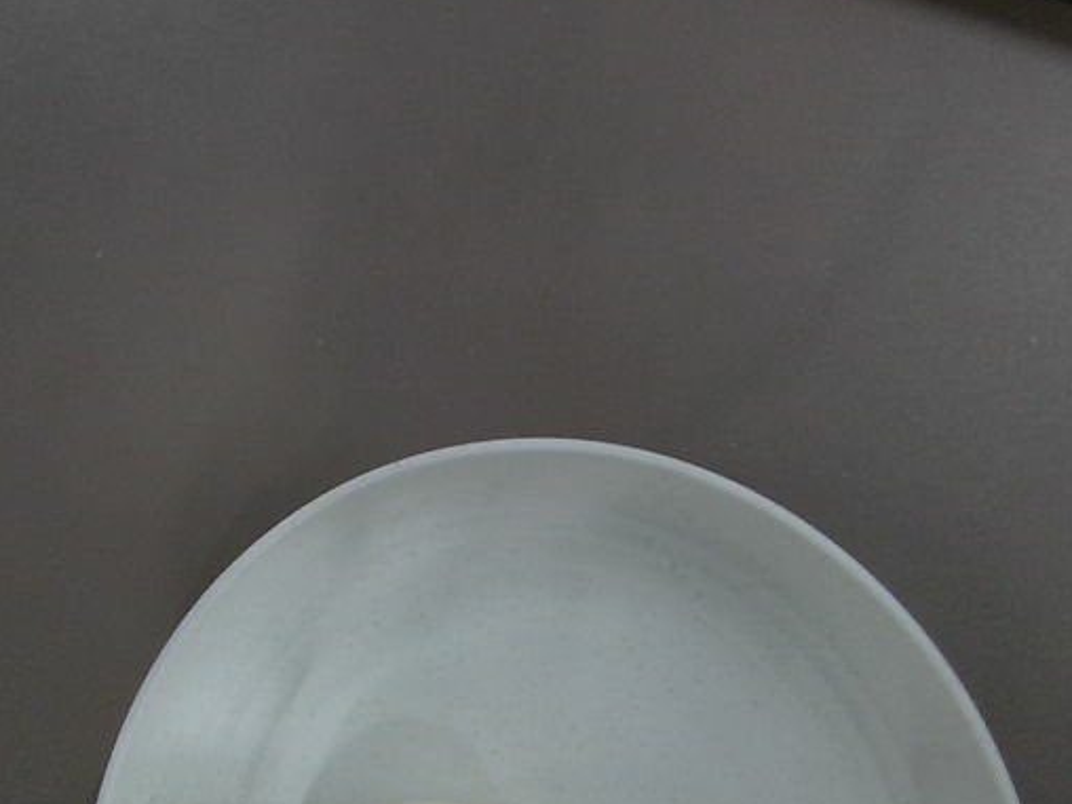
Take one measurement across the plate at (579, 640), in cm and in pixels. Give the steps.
True span ≈ 17.5 cm
Edge pixels: (148, 677), (952, 677)
Span in pixels = 952 - 148 = 804 px
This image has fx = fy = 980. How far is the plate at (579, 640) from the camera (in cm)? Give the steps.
Distance from the camera = focal length · true span / span in pixels = 980 · 17.5 / 804 = 21.3 cm
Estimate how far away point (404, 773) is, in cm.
23.4
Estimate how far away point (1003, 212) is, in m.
0.254
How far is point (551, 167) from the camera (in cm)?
28.0
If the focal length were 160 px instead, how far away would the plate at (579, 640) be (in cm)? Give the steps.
Distance from the camera = focal length · true span / span in pixels = 160 · 17.5 / 804 = 3.5 cm
